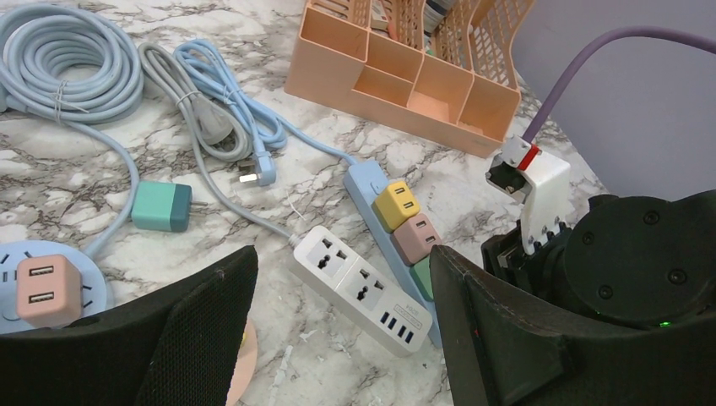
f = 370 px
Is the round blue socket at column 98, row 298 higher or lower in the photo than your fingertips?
lower

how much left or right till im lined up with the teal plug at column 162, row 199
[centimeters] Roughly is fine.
left: 17cm

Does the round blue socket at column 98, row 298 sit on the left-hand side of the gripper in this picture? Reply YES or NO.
YES

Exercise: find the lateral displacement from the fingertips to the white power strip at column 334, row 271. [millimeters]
left: 18mm

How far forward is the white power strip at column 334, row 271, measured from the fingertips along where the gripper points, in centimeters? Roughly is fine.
10cm

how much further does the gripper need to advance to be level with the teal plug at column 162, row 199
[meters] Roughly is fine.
0.14m

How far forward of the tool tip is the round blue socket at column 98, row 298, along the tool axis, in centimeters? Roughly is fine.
5cm

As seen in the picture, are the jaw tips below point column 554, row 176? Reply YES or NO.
YES

